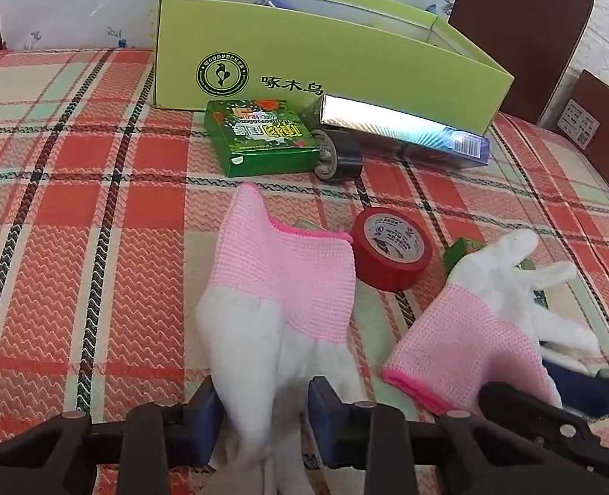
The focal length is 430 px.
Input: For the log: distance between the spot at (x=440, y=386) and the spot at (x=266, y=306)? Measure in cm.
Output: 8.5 cm
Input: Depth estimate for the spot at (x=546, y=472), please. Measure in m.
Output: 0.062 m
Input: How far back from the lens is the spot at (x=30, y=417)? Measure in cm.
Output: 12.6 cm
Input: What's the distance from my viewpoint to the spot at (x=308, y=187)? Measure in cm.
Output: 26.3 cm
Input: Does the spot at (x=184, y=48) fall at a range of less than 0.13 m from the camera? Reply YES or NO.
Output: NO
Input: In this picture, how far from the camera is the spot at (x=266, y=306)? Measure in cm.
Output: 14.1 cm
